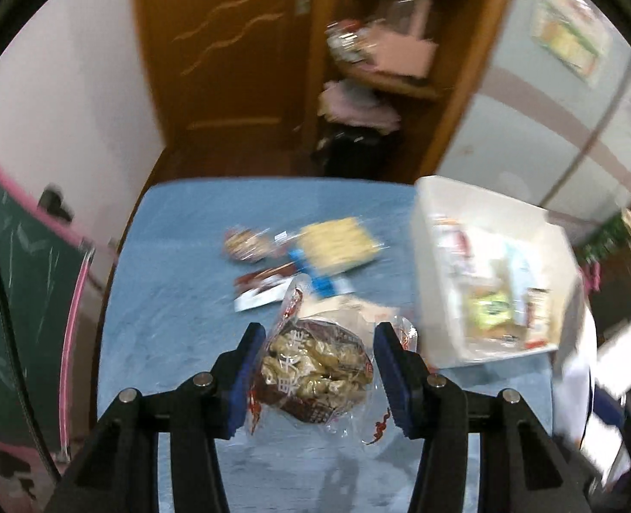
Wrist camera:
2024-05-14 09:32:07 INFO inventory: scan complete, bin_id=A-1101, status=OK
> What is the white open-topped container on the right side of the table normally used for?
Storing and holding items
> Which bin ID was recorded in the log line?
The recorded bin ID was A-1101.
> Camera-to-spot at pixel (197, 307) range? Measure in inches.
11.4
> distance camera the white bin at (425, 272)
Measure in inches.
11.3
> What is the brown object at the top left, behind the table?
A wooden door
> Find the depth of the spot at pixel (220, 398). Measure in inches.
2.6
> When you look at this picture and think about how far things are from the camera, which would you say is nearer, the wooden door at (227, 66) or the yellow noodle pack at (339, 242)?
yellow noodle pack
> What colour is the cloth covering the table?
Blue
